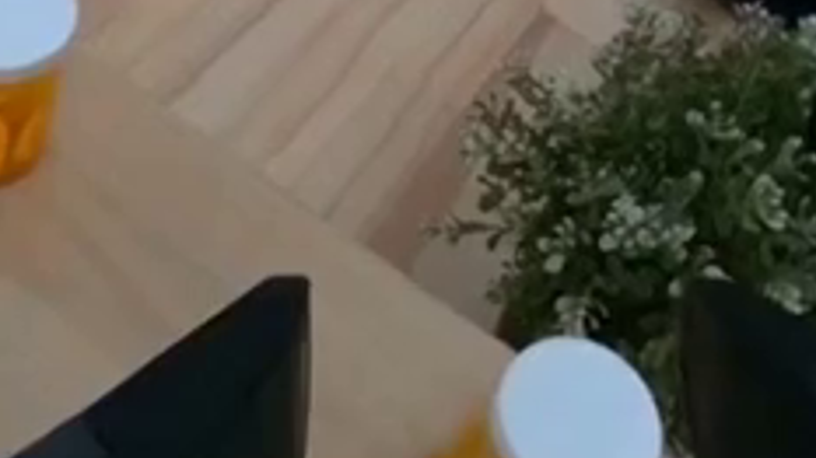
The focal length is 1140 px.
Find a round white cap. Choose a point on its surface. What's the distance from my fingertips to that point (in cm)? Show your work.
Where the fingertips would meet: pixel (515, 340), depth ≈ 11.0 cm
Round white cap: pixel (579, 414), depth ≈ 29.3 cm
Ahead = object depth - fingertip depth = 29.3 - 11.0 = 18.3 cm
Right of the fingertips ≈ 3.4 cm
Down from the fingertips ≈ 5.1 cm
Distance = √(ahead² + right² + down²) = √(18.3² + 3.4² + 5.1²) = 19.3 cm
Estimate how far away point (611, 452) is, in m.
0.289
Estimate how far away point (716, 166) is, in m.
0.389
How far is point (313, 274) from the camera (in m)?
0.367
